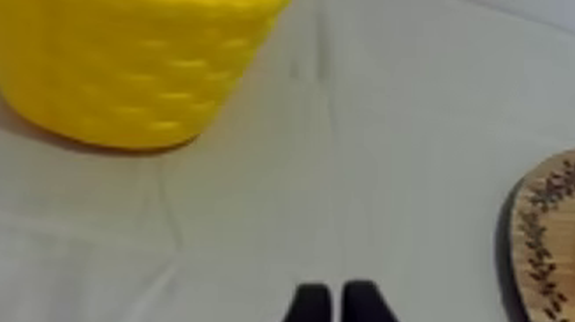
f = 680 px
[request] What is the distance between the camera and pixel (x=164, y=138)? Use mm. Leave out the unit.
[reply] 401
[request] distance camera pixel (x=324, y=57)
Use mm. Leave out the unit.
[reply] 545
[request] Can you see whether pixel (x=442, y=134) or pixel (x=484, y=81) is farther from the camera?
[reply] pixel (x=484, y=81)
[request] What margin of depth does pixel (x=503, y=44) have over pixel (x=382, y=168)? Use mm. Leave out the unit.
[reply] 196
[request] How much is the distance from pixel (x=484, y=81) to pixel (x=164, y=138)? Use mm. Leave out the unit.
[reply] 310
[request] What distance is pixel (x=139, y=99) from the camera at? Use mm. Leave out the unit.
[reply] 372
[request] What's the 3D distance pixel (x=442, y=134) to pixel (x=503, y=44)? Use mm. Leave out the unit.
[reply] 203
